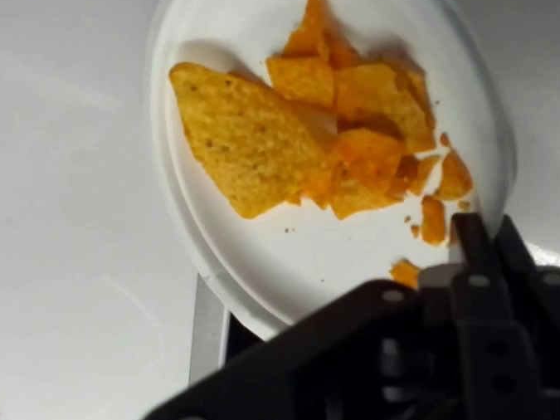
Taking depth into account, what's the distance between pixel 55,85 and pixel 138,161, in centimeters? 5.2
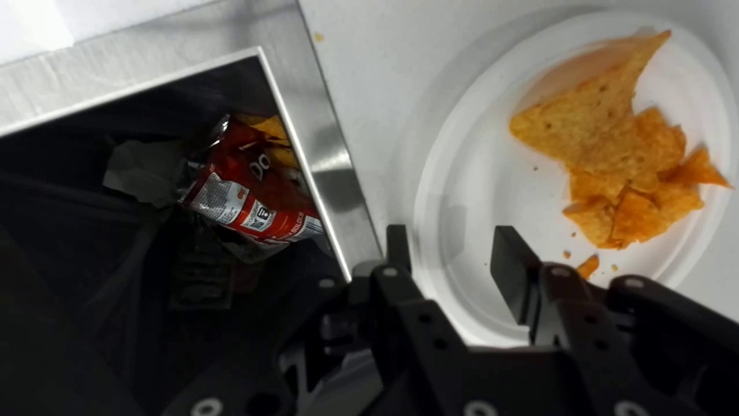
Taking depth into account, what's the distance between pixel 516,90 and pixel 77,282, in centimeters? 41.0
